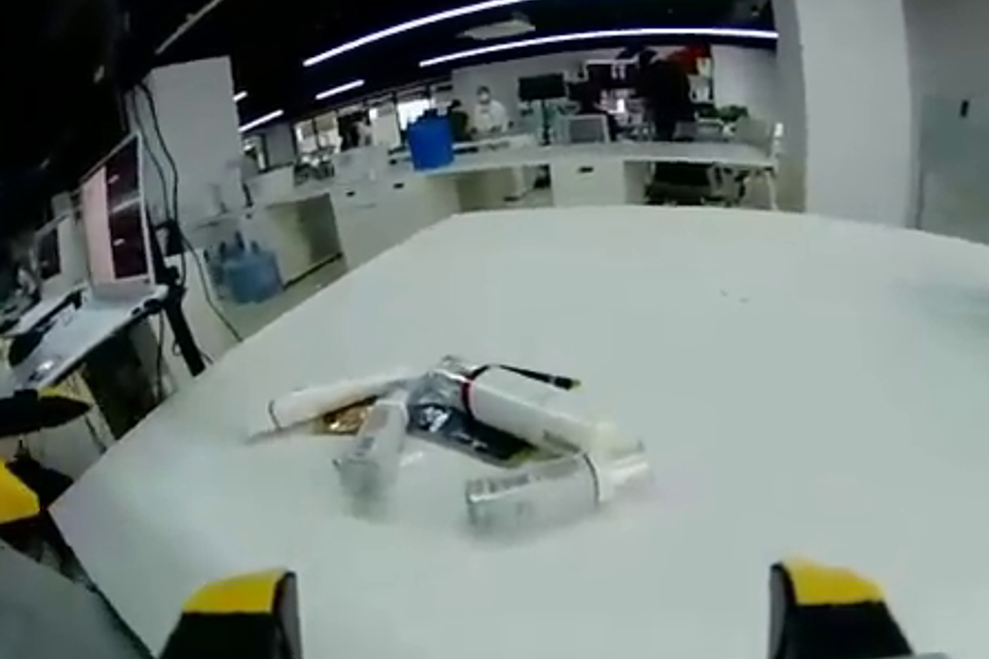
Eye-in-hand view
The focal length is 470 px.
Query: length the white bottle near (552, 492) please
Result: 11.8cm
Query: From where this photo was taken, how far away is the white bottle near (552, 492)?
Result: 27.9cm
